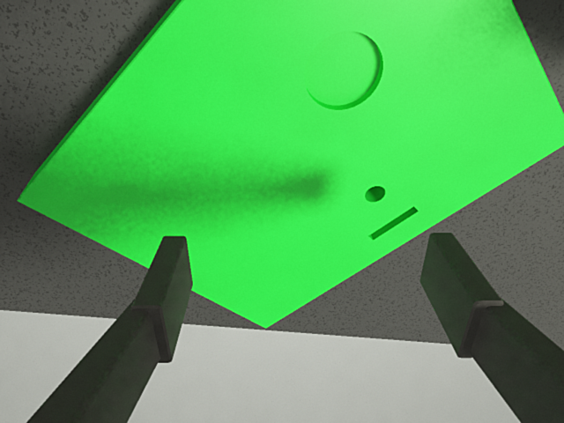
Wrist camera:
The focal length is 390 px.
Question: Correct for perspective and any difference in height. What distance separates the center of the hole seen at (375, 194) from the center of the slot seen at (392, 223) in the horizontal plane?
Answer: 0.9 in

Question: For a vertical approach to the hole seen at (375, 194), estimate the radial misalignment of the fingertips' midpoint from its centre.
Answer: 1.7 in

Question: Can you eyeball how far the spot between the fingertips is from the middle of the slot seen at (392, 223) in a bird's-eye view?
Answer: 2.5 in

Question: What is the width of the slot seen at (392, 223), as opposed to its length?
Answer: 0.2 in

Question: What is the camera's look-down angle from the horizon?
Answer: 49 degrees

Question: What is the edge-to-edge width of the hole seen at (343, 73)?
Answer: 1.1 in

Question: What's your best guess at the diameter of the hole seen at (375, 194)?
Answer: 0.4 in

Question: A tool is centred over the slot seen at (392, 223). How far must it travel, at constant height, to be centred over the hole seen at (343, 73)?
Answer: 3.3 in

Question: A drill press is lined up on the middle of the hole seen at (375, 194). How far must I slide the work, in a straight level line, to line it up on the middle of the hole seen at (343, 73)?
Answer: 2.4 in

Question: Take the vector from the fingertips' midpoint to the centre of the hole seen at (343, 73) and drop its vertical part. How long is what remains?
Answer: 1.7 in

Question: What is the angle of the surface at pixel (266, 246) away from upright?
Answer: 90 degrees

